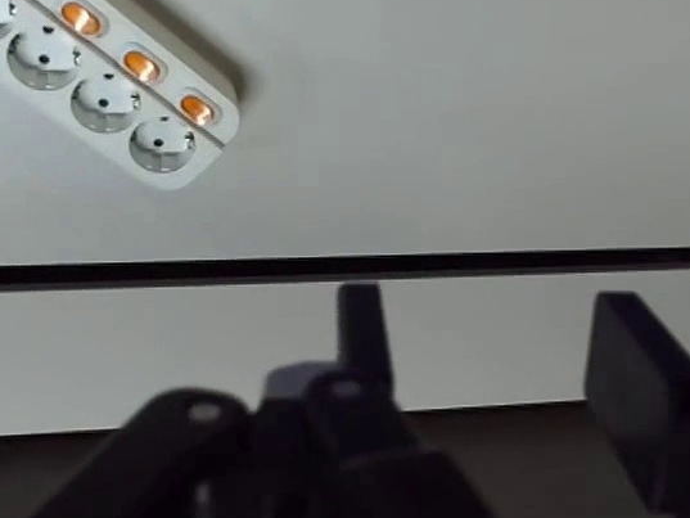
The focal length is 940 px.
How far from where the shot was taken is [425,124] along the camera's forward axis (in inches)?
24.69

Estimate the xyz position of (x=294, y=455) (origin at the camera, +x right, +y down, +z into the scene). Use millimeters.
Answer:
(-6, 25, 120)

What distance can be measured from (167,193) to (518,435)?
382 millimetres

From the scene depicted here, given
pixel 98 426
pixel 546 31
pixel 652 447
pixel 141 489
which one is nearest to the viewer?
pixel 141 489

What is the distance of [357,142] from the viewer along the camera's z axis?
0.626 metres

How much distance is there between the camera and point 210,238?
655 millimetres

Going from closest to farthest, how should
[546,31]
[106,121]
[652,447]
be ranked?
[652,447] < [106,121] < [546,31]

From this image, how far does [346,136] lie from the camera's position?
0.621 m

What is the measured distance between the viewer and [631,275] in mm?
755

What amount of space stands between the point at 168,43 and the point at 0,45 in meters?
0.090

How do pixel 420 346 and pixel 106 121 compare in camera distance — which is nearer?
pixel 106 121

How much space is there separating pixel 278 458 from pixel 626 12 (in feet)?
1.794

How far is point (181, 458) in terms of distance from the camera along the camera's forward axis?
0.359 feet

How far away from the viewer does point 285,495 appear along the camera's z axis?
0.389 ft

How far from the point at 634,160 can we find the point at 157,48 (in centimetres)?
35.4

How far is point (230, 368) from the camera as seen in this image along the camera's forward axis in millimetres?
739

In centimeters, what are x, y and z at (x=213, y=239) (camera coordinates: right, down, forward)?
(-9.2, -1.4, 65.6)

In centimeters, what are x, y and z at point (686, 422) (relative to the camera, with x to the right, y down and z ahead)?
(4.7, 2.3, 13.2)

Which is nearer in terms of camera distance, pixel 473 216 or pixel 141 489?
pixel 141 489

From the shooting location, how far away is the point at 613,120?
0.655m

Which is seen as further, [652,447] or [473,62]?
[473,62]

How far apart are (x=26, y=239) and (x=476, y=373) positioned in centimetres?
38.1

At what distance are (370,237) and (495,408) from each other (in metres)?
0.235
